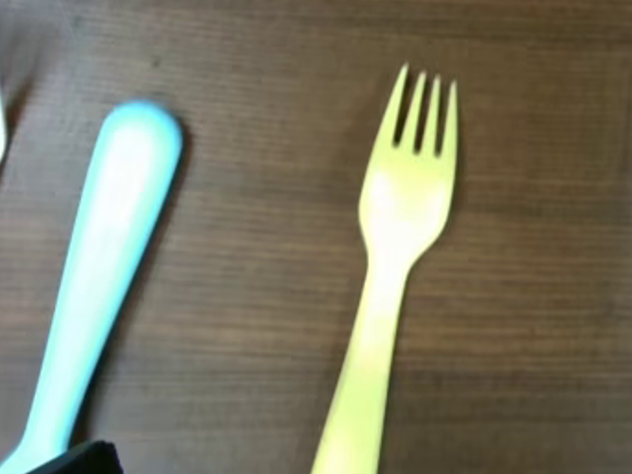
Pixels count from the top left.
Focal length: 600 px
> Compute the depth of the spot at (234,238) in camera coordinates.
The distance between the lens and the spot at (234,238) is 18.7 cm.
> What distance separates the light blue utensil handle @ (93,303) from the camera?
The light blue utensil handle @ (93,303) sits 18.7 cm from the camera.
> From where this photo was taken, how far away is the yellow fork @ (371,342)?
The camera is separated from the yellow fork @ (371,342) by 18.5 cm.
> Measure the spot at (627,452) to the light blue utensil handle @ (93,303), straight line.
The real-world distance between the spot at (627,452) and the light blue utensil handle @ (93,303) is approximately 17.8 cm.
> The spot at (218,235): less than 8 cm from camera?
No
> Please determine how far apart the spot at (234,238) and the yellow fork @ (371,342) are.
The yellow fork @ (371,342) lies at a distance from the spot at (234,238) of about 5.2 cm.
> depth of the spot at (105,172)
Relative to the camera, the spot at (105,172) sits at a depth of 18.4 cm.
